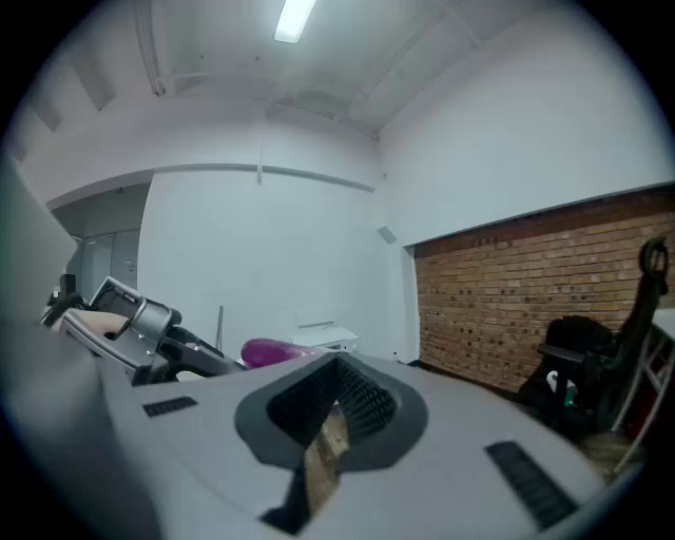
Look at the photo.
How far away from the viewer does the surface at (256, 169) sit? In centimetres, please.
119.0 cm or so.
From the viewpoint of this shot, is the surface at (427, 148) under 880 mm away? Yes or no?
no
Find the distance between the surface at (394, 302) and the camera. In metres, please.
Approximately 1.686 m.
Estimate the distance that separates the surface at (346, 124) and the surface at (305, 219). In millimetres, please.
I'd say 1531 mm.
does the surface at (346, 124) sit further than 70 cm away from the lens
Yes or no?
yes
